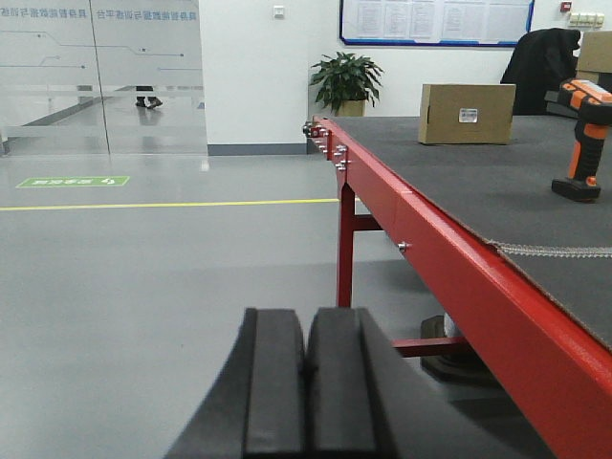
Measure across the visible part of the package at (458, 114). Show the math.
Actual size ≈ 23.9 cm
Edge pixels: (421, 114), (512, 114)
Apparent size = 512 - 421 = 91 px
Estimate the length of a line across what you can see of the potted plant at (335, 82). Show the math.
Actual size ≈ 55.6 cm
Edge pixels: (311, 80), (375, 87)
Apparent size = √((375 - 311)² + (87 - 80)²) = 64 px
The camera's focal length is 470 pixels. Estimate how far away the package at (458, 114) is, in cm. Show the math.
Distance from the camera = focal length × actual size / apparent size = 470 × 23.9 / 91 = 123.4 cm
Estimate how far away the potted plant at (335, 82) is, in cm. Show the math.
Distance from the camera = focal length × actual size / apparent size = 470 × 55.6 / 64 = 408.3 cm
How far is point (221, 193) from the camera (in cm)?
319.3
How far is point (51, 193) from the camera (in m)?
3.17
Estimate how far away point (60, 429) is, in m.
1.28
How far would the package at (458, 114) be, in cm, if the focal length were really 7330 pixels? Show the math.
Distance from the camera = focal length × actual size / apparent size = 7330 × 23.9 / 91 = 1925.1 cm
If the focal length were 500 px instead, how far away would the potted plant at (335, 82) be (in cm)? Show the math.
Distance from the camera = focal length × actual size / apparent size = 500 × 55.6 / 64 = 434.4 cm
